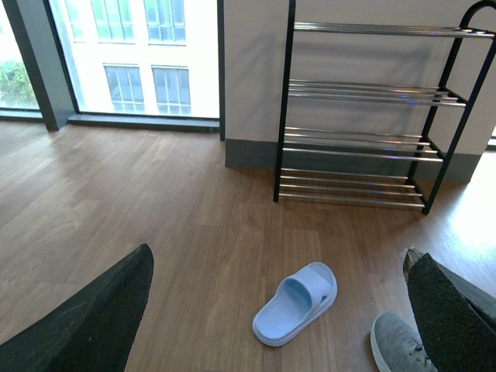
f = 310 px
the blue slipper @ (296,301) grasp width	10 cm
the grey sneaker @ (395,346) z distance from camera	56 cm
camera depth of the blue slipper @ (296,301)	65 cm
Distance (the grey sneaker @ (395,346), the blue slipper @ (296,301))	20 cm
